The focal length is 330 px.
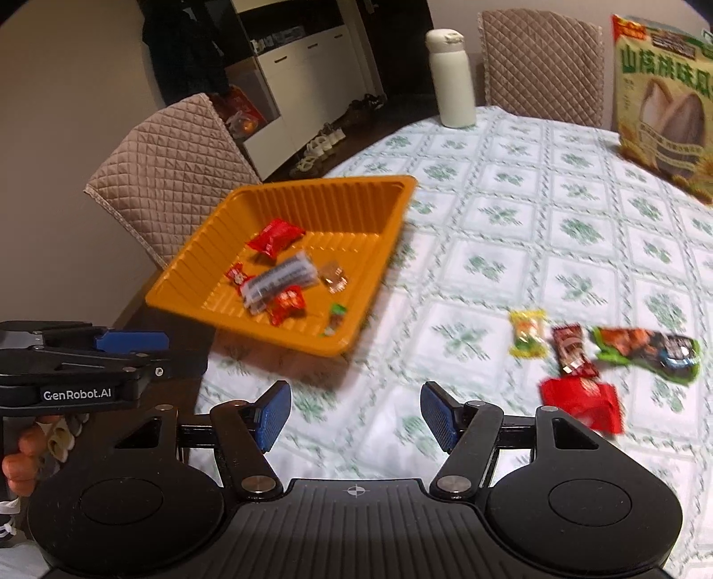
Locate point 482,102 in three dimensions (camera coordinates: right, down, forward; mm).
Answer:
(546, -889, 1169)

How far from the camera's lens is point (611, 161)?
1.203 feet

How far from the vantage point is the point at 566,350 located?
22.4 cm

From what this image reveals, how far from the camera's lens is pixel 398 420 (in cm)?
24.5

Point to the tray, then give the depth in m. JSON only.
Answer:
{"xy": [312, 187], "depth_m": 0.378}

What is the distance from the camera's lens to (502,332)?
0.869ft

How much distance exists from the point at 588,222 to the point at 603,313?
131 mm

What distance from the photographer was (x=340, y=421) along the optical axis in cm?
25.8

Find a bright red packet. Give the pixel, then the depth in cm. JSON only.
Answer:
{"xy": [582, 403], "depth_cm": 18.5}

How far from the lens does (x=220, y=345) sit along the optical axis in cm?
34.9

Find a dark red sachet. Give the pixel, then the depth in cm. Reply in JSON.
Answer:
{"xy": [571, 350], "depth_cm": 22.1}

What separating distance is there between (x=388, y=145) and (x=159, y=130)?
24.49 inches

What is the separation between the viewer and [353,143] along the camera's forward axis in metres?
2.314

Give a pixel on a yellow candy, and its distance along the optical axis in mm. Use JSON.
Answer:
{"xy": [528, 334], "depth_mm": 246}

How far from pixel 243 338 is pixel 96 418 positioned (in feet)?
5.868

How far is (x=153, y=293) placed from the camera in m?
0.339

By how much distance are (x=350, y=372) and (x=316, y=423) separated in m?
0.054

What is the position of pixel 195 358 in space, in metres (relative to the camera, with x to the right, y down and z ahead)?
(-0.097, 0.031, 0.184)

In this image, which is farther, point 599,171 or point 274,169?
point 274,169

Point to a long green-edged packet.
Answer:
(646, 350)

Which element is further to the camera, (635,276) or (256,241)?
(256,241)

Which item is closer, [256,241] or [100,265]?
[256,241]
